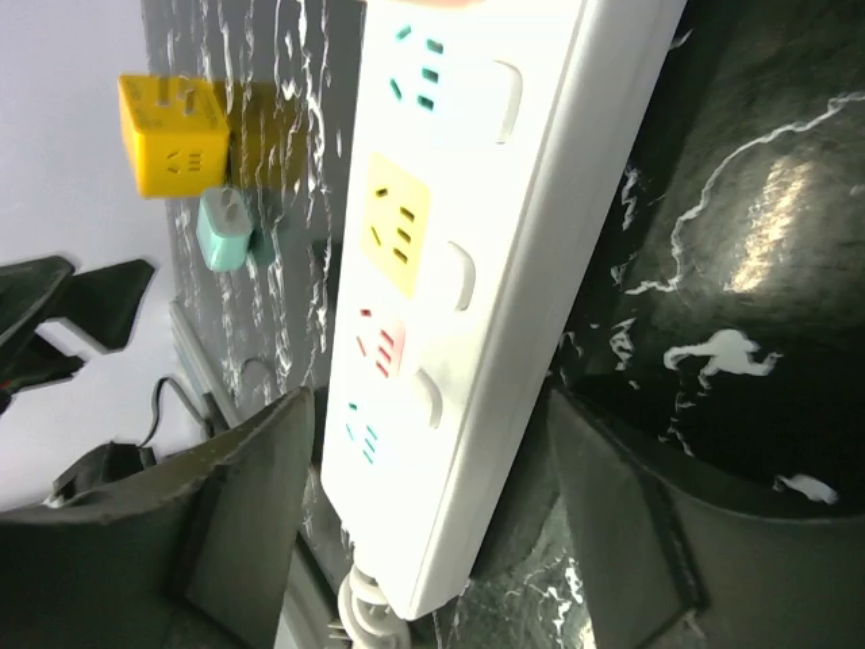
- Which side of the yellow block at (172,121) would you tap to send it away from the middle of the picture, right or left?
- Right.
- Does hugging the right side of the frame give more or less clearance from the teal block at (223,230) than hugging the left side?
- More.
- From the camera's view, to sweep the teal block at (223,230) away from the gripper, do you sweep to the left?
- Yes.
